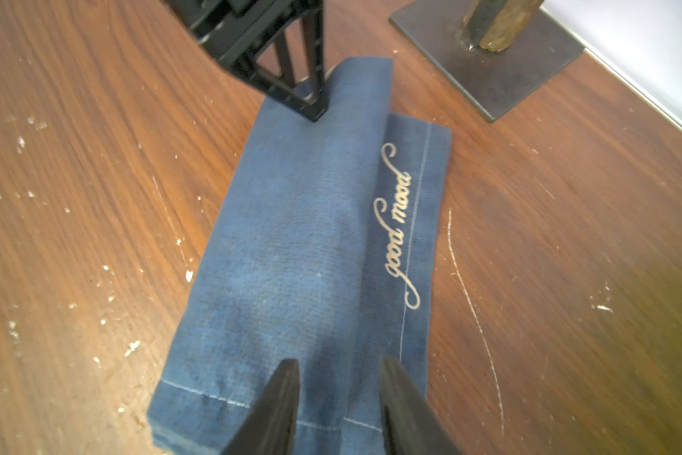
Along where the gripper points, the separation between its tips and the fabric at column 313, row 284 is 0.042 m.
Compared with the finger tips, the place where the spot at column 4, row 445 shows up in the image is lower.
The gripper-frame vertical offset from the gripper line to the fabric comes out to 0.004 m up.
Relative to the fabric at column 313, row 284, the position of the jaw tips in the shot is lower.
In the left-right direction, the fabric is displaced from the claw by 0.004 m left.
